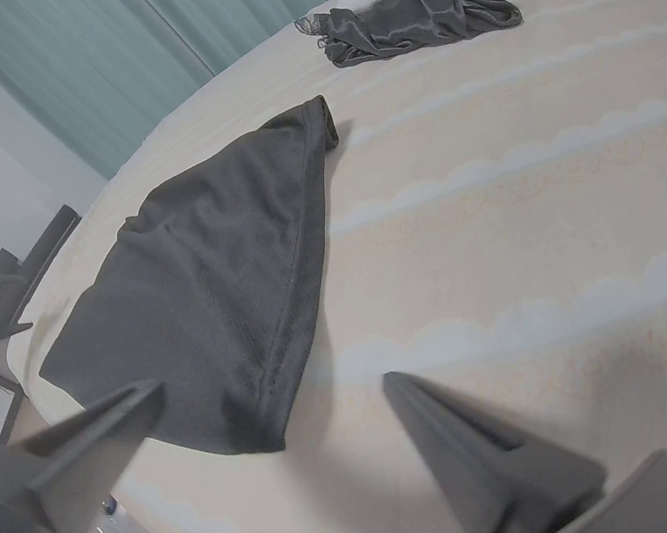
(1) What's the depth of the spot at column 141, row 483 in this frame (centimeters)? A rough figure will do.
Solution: 11
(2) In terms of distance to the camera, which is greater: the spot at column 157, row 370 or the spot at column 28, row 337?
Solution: spot at column 28, row 337
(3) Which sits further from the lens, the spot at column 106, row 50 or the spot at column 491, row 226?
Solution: spot at column 106, row 50
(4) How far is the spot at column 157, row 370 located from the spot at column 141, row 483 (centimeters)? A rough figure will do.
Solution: 7
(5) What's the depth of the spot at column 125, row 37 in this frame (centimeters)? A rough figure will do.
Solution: 104
